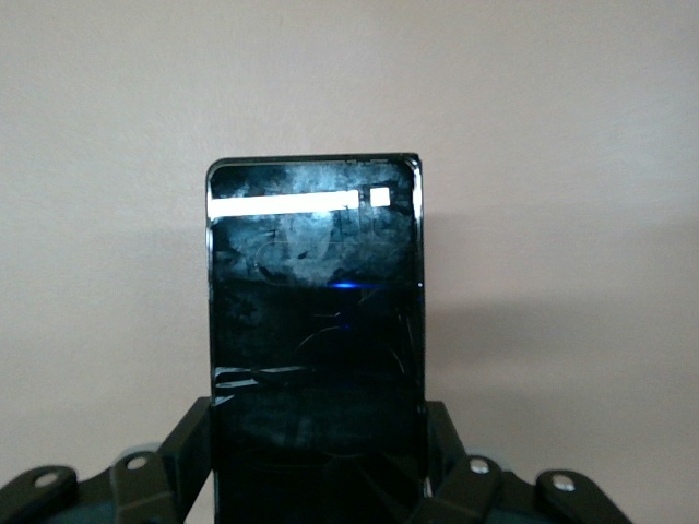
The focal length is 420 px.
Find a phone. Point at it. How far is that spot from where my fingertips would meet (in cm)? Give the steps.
Where the fingertips would meet: pixel (324, 417), depth ≈ 16.4 cm
Phone: pixel (314, 237), depth ≈ 13.6 cm
Ahead = object depth - fingertip depth = 13.6 - 16.4 = -2.8 cm
Right of the fingertips ≈ -0.1 cm
Down from the fingertips ≈ -6.8 cm
Distance = sqrt(ahead^2 + right^2 + down^2) = sqrt((-2.8)^2 + (-0.1)^2 + (-6.8)^2) = 7.4 cm
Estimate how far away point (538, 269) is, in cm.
23.0
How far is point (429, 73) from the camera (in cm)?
22.6
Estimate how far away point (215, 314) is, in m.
0.139
